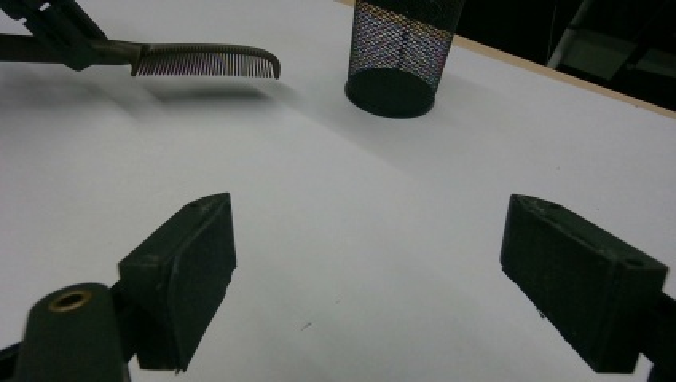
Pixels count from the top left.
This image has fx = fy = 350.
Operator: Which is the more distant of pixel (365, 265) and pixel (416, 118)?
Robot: pixel (416, 118)
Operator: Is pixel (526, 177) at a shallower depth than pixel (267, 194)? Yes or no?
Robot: No.
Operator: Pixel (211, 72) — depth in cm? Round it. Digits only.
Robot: 28
